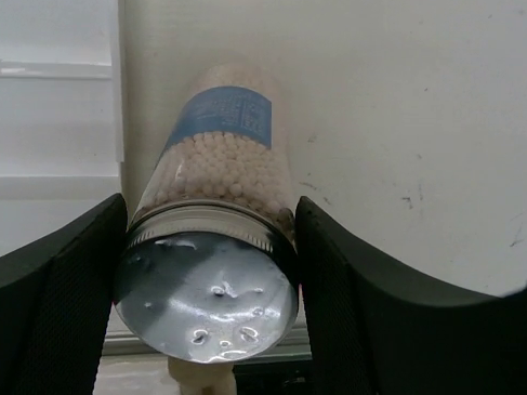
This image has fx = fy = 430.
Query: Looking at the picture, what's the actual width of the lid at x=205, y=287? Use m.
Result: 0.052 m
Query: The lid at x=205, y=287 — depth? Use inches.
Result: 4.7 in
